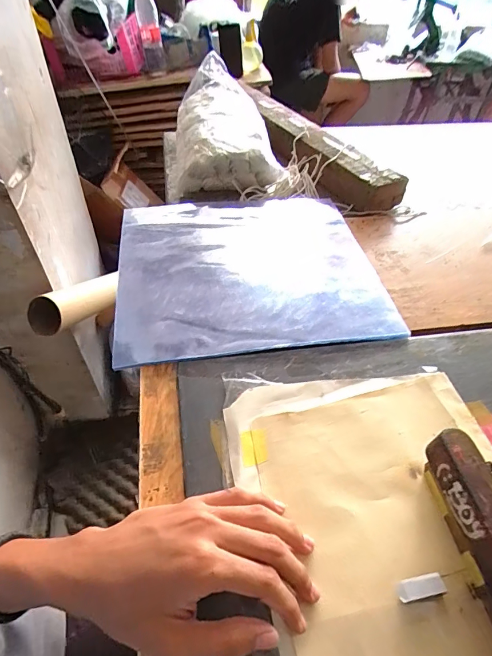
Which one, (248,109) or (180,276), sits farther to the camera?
(248,109)

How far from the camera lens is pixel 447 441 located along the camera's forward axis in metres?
0.28

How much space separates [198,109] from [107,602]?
75.3 cm

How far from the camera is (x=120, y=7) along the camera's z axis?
1.54m

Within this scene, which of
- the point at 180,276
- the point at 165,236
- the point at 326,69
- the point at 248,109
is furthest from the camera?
the point at 326,69

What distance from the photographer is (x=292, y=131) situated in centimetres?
71.2

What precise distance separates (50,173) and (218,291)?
683 millimetres

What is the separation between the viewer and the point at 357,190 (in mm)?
605

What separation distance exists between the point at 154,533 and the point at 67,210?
3.308ft

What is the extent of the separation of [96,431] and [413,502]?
1.10 meters

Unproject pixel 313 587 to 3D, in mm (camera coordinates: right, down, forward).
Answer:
(44, 170, 253)

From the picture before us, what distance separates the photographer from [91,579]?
0.24 metres

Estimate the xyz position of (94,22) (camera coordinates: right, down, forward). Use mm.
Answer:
(-490, -986, 1247)

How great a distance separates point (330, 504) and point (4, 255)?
78.6cm

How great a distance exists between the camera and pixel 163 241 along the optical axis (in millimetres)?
517

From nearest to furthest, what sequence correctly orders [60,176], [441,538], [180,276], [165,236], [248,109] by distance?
[441,538] → [180,276] → [165,236] → [248,109] → [60,176]

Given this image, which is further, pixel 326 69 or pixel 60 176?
pixel 326 69

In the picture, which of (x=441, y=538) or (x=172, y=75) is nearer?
(x=441, y=538)

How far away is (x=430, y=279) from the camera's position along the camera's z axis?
499mm

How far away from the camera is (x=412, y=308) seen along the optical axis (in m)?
0.46

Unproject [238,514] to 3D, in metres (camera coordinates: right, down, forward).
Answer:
(-0.005, 0.127, 0.264)

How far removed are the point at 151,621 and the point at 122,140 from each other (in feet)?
5.18

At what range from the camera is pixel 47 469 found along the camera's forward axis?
114.8 centimetres
